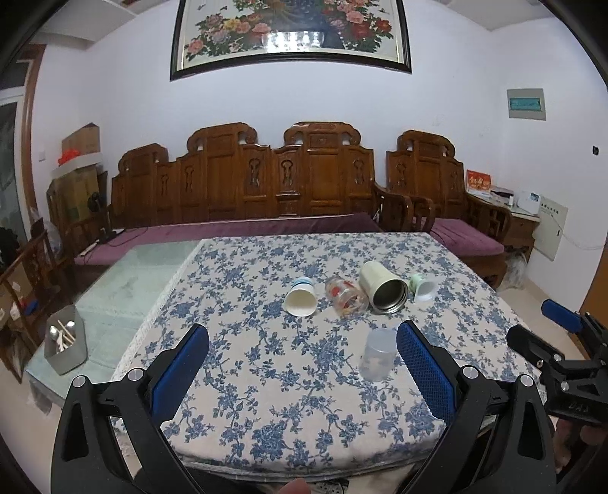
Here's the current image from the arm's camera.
Question: distance camera the table at column 266, row 380
Measure in millimetres.
Answer: I'd estimate 354 mm.

Question: i need the depth for the white paper cup at column 301, row 297
Measure in millimetres.
Answer: Looks like 496 mm.

Question: What depth does the camera see the carved wooden sofa at column 266, row 182 at in millimetres?
Answer: I'd estimate 1496 mm.

